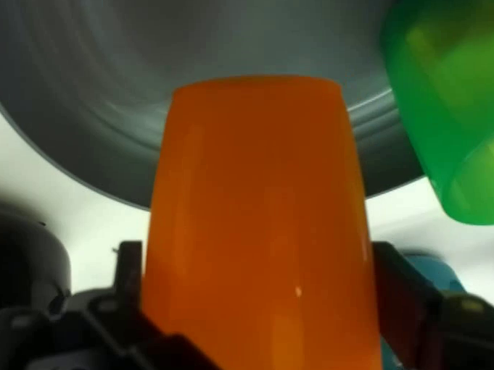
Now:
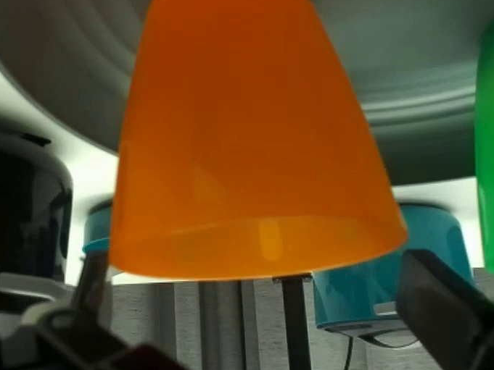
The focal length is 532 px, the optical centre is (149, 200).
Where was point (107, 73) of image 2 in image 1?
[83, 123]
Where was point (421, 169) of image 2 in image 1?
[377, 179]
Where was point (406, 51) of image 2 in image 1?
[326, 69]
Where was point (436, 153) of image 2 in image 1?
[385, 162]
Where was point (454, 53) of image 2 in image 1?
[366, 65]
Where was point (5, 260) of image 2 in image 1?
hidden
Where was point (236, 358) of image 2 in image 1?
out of view
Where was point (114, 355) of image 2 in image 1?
on the gripper
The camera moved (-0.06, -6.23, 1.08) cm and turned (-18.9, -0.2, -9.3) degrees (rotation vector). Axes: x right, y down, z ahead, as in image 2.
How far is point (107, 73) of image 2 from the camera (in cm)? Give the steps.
Match in image 1: (83, 123)
Lens distortion: small
Without the rotation = (83, 123) rotated by (18.9, 0.2, 9.3) degrees = (108, -83)
Disparity in y = -83 - 73 = -156 px
Pixels from centre = -83 - 200 = -283 px
Depth = (focal length * move down - pixels from centre * move ahead) / disparity = (532 * (-6.23) - (-283) * 1.08) / (-156) = (-3314.36 - (-305.64)) / (-156) = -3008.72 / (-156) = 19.3 cm
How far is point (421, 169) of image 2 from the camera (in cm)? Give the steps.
Match in image 1: (377, 179)
Lens distortion: small
Without the rotation = (377, 179) rotated by (18.9, 0.2, 9.3) degrees = (408, 36)
Disparity in y = 36 - 169 = -133 px
Pixels from centre = 36 - 200 = -164 px
Depth = (focal length * move down - pixels from centre * move ahead) / disparity = (532 * (-6.23) - (-164) * 1.08) / (-133) = (-3314.36 - (-177.12)) / (-133) = -3137.24 / (-133) = 23.6 cm
